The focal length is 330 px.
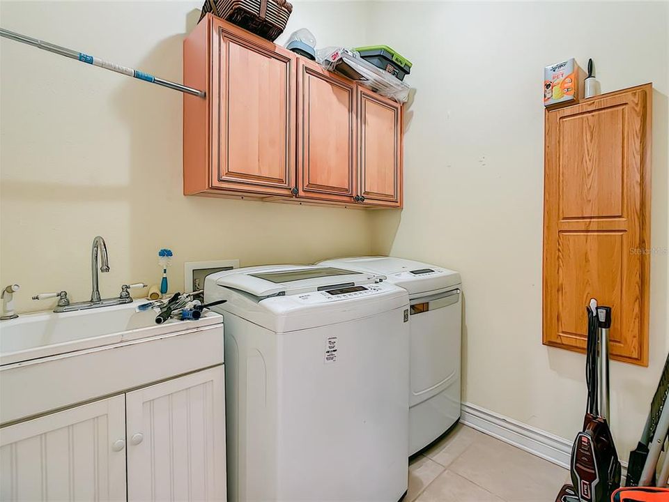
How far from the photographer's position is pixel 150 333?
1.08 meters

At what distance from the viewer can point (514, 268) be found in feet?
6.12

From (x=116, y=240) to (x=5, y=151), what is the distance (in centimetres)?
48

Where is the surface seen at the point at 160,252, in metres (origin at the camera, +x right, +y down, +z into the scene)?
(-0.82, 0.01, 1.57)

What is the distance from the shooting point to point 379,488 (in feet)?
4.44

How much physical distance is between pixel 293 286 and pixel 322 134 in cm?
97

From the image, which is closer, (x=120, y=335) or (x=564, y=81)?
(x=120, y=335)

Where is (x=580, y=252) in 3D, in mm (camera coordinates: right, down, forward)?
(1174, 8, 1589)

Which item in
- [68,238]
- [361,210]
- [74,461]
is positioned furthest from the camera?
[361,210]

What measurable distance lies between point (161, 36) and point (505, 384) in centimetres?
257

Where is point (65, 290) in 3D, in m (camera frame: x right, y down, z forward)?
(-1.11, 0.16, 1.37)

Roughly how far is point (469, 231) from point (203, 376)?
1.65m

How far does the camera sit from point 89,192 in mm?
1413

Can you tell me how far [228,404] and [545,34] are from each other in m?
2.35

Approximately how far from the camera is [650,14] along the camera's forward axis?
144 centimetres

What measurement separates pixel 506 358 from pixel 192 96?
2164 mm

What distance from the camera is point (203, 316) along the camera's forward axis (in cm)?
126

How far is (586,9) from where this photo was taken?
1.60 m

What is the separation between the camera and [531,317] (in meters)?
1.82

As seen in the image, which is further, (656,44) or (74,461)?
(656,44)

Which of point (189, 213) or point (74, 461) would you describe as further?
point (189, 213)

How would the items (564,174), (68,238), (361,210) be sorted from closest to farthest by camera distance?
1. (68,238)
2. (564,174)
3. (361,210)

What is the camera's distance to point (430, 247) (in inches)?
87.9
